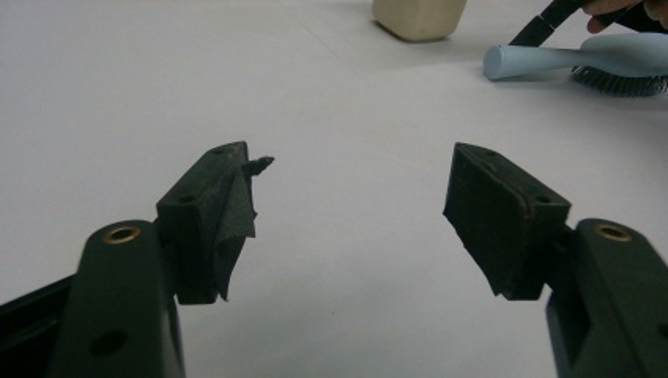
Q: So how far away from us is the cup seen at 418,18 in this picture in centimeters?
A: 34.7
Q: Tell me how far into the scene the brush seen at 567,60 sits, measured from the camera. [centimeters]
A: 33.3
Q: Which is more close to camera, pixel 188,159 or pixel 421,140?
A: pixel 188,159
Q: Which is at a greater distance from the camera, pixel 54,68 or pixel 517,221?
A: pixel 54,68
Q: What's the as-the-crow-flies distance from the cup seen at 418,18 to the brush seen at 567,60 in centimeters?
A: 15.2
Q: Which one is more distant from the lens: pixel 328,76 or pixel 133,147?
A: pixel 328,76
